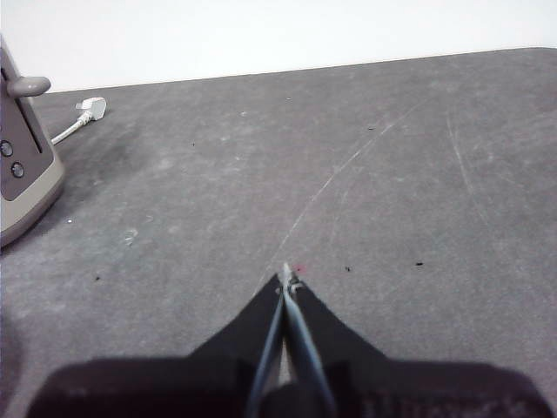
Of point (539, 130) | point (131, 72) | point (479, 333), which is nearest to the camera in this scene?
point (479, 333)

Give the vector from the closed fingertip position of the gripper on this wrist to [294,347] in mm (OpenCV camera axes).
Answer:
(3, 11, -28)

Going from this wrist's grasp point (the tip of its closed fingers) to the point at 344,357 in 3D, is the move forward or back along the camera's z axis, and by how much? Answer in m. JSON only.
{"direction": "back", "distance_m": 0.055}

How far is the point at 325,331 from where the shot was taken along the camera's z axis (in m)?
0.090

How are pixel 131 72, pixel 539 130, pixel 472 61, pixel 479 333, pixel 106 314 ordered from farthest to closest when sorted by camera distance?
pixel 131 72, pixel 472 61, pixel 539 130, pixel 106 314, pixel 479 333

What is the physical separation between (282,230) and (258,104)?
32.1cm

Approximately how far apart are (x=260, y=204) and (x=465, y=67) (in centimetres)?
47.7

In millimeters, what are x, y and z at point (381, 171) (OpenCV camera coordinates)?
(99, -38, 406)

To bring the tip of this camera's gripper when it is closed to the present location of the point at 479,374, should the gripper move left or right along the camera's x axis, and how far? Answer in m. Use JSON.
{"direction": "right", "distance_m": 0.028}

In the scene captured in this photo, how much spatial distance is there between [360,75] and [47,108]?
54.8cm

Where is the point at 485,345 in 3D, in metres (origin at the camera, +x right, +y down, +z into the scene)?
(0.118, 0.081, 0.233)

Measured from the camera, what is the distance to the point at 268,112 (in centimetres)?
56.8

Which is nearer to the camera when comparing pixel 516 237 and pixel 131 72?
pixel 516 237

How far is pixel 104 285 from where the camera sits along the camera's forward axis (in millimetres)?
305

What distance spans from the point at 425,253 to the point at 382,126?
0.236 metres

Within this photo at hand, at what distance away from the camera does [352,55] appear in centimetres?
71.0

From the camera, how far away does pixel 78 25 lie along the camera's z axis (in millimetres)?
706

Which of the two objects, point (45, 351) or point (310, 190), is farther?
point (310, 190)

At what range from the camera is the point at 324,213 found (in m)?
0.355

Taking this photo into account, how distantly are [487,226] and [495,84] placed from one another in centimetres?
34.8

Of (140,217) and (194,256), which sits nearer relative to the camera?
(194,256)

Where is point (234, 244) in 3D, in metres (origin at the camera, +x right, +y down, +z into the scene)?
(-0.043, 0.031, 0.330)

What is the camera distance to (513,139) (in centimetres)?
43.2

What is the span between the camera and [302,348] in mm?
94

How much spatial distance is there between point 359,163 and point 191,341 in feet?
0.842

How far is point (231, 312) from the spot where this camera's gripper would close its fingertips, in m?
0.150

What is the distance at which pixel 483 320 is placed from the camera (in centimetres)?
24.7
